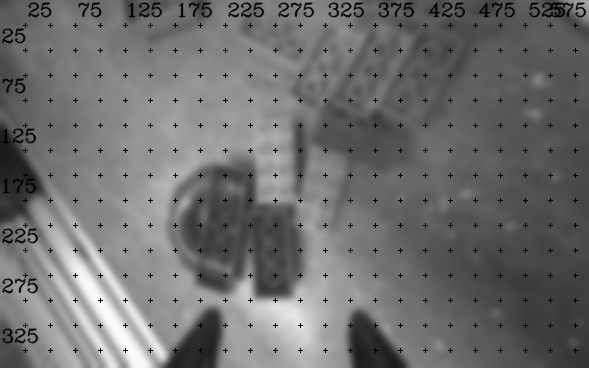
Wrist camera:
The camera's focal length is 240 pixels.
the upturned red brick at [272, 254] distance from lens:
7.5 in
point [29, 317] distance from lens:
9.4 in
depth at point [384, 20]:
7.4 in
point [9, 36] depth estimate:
10.0 in
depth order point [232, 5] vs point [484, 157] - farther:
point [232, 5]
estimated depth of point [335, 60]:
7.4 in
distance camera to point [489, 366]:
7.3 in
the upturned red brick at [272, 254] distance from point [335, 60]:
5.9 in
